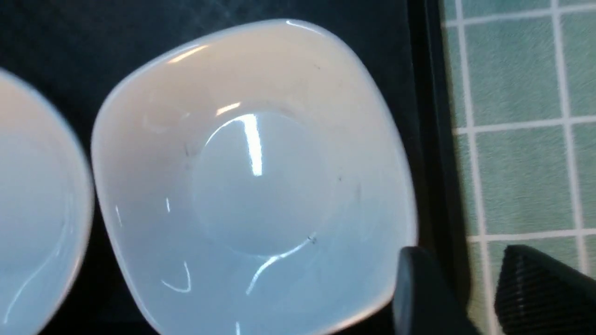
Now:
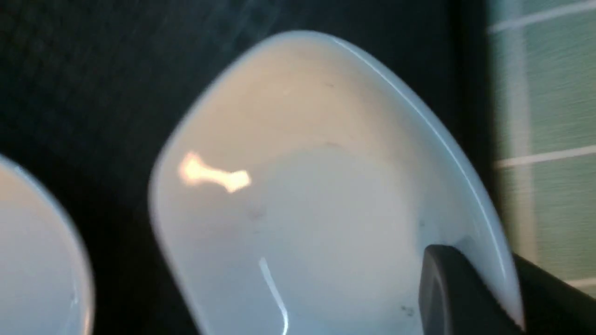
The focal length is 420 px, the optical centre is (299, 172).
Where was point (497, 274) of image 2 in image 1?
on the gripper
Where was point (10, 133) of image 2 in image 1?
[17, 69]
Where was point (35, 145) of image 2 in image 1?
[40, 82]
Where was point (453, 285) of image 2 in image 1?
on the gripper
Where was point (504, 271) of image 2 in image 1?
on the gripper
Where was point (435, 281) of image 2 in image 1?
on the gripper
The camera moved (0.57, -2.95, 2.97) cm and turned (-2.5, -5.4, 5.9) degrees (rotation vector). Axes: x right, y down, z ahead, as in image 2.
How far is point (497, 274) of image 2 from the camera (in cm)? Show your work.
Match in image 1: it moves with the camera, so can't triangulate
Depth ≈ 10.0 cm
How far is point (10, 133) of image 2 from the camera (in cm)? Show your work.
Match in image 1: (17, 69)
Lens distortion: small
Corrected for the turn = (17, 69) rotated by (2.5, 5.4, -5.9) degrees = (59, 82)
Shift in y = 82 - 133 = -51 px
Pixels from centre = 82 - 172 = -90 px
Depth = (focal length · move down - pixels from centre · move ahead) / shift = (420 · (-2.95) - (-90) · 2.97) / (-51) = (-1239 - (-267.3)) / (-51) = -971.7 / (-51) = 19.1 cm
